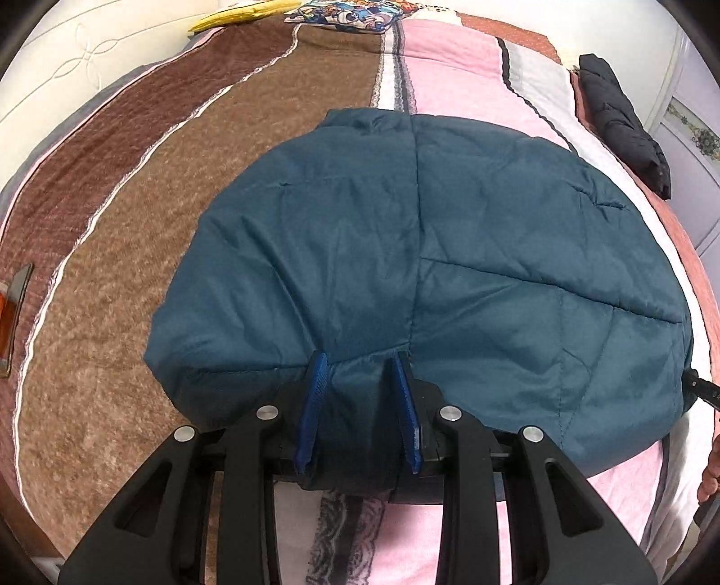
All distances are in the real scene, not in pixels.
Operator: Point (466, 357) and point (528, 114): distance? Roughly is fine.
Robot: 639 mm
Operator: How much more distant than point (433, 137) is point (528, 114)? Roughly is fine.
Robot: 261 mm
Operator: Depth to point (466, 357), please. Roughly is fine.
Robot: 104 mm
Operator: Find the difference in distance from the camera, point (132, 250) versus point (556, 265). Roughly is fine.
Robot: 65 mm
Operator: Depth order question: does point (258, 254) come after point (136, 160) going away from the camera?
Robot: No
